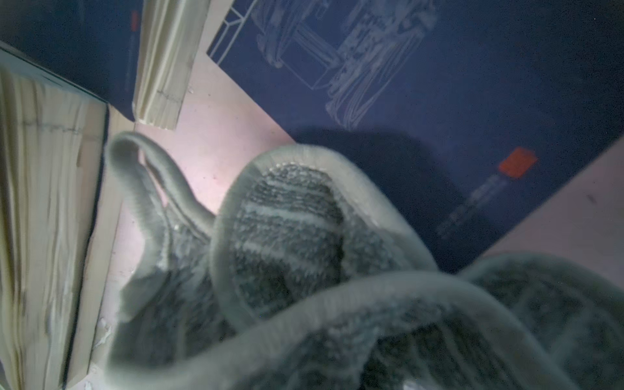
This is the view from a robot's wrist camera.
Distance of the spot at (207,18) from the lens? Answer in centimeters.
approximately 9.7 centimeters
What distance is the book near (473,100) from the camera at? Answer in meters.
approximately 0.065 meters
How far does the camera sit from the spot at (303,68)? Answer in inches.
approximately 3.3 inches
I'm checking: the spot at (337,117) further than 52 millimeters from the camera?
yep
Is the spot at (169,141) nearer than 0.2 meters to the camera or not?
yep
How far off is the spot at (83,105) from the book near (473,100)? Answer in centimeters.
approximately 15.5 centimeters
